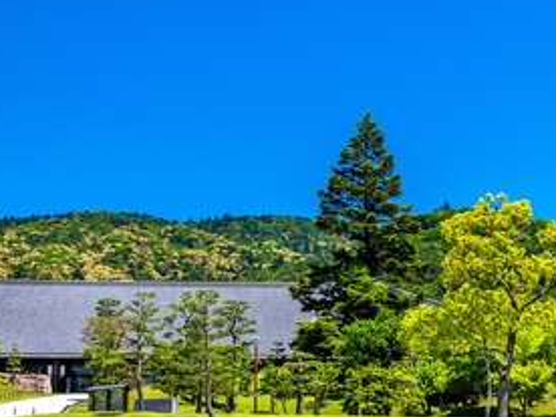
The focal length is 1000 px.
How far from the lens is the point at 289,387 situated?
168ft

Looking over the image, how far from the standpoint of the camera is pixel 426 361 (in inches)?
2157

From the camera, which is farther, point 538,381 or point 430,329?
point 538,381

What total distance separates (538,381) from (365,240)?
1438 centimetres

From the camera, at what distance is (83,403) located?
60.6 metres

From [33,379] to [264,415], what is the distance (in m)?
32.6

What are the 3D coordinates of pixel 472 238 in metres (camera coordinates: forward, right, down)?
(28.72, 5.63, 0.88)

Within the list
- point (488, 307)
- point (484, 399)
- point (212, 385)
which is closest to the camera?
point (488, 307)

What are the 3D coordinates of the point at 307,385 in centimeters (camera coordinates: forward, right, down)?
(5120, 151, 912)

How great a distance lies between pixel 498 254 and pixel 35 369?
2218 inches

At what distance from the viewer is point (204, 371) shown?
45.4 meters

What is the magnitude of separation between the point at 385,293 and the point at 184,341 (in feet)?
44.4

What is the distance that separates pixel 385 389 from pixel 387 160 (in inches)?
613

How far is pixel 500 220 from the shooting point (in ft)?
94.3

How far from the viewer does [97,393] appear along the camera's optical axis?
176 ft

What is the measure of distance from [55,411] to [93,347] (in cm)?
410

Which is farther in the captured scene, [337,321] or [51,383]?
[51,383]

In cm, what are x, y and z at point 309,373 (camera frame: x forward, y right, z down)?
(5204, 164, 864)

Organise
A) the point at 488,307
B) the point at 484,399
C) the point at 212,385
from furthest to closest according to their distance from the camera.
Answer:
1. the point at 484,399
2. the point at 212,385
3. the point at 488,307

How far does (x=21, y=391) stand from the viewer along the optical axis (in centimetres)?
6990

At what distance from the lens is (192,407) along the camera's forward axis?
59.8m

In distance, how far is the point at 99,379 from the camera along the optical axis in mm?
55337

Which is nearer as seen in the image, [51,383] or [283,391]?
[283,391]
